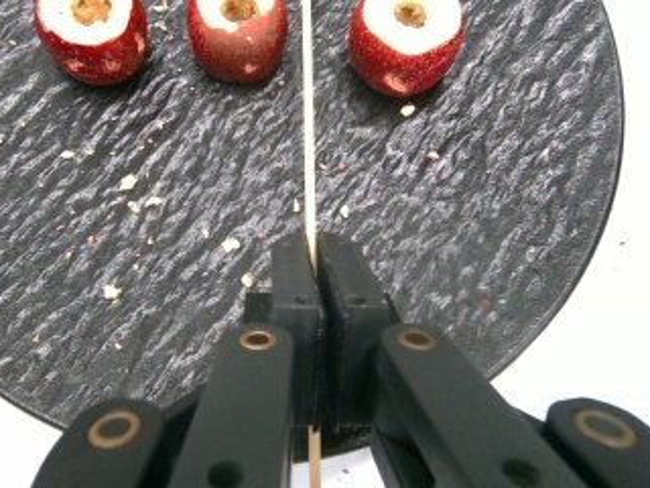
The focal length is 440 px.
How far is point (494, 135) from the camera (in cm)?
12.4
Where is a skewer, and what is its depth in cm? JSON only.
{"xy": [307, 123], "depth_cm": 13.1}
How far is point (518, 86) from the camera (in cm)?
12.6
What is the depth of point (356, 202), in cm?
12.4
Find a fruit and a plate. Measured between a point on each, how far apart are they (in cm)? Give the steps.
Fruit: at (238, 35), depth ≈ 11.9 cm
Plate: at (39, 204), depth ≈ 12.1 cm
Difference in the image plane ≈ 7.2 cm
Depth difference = 12.1 − 11.9 = 0.2 cm
Straight-line distance = √(difference in the image plane² + depth difference²) = √(7.2² + 0.2²) = 7.2 cm
